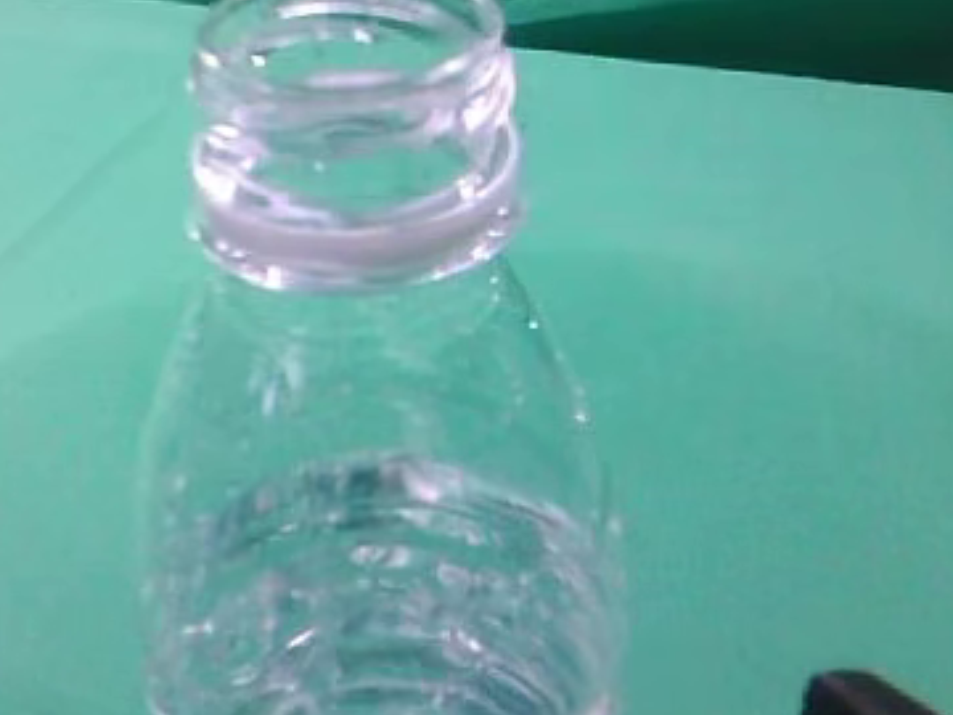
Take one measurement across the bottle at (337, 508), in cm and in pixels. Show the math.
Physical size: about 11.5 cm
Edges: (141, 508), (610, 508)
Size in pixels = 610 - 141 = 469 px
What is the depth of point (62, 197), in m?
0.46
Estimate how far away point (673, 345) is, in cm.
36.4
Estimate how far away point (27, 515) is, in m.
0.33
